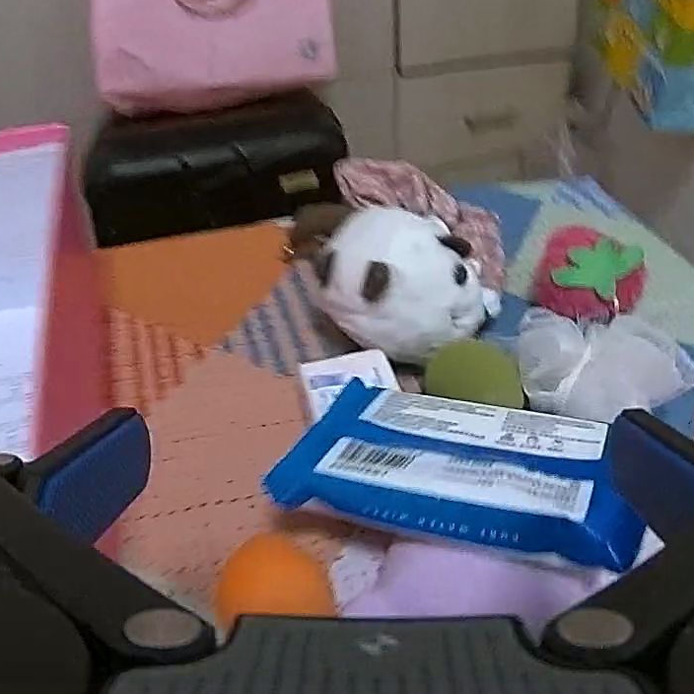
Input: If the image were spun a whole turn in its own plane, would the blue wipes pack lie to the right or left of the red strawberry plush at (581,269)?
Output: Left.
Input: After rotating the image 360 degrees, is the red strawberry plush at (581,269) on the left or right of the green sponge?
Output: Right.
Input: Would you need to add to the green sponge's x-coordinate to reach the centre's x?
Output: No.
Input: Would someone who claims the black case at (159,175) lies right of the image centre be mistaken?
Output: Yes.
